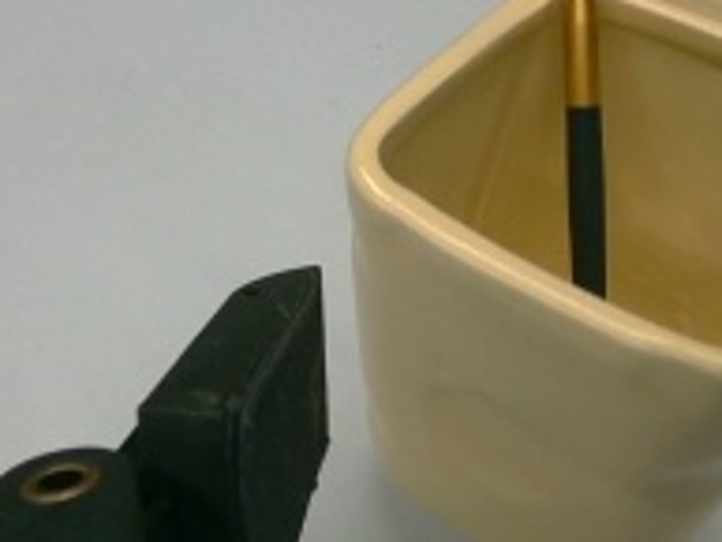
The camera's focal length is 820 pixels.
Question: What's the camera's distance to the black-and-gold brush near [585, 110]?
A: 350mm B: 163mm C: 1613mm D: 751mm
Answer: B

Question: From the camera's point of view, is the surface at [626, 132] or the surface at [596, 394] farther away?
A: the surface at [626, 132] B: the surface at [596, 394]
Answer: A

Question: How much distance separates the camera from the surface at [364, 506]?
A: 441mm B: 213mm
Answer: B

Question: How far does the camera sit from the surface at [349, 46]?
A: 104mm B: 189mm C: 57mm D: 344mm
Answer: D

Question: closer to camera: the surface at [469, 532] or the surface at [158, 368]?
A: the surface at [158, 368] B: the surface at [469, 532]
Answer: B

Question: Estimate depth: the surface at [312, 356].
A: 155mm B: 92mm C: 55mm D: 262mm
Answer: B

Question: What's the distance between the surface at [312, 356] and the black-and-gold brush near [585, 110]?
A: 180mm B: 97mm
Answer: B

Question: Roughly how far is the surface at [596, 394] from the surface at [626, 132] in the actual scene?
A: 174mm B: 84mm
Answer: B

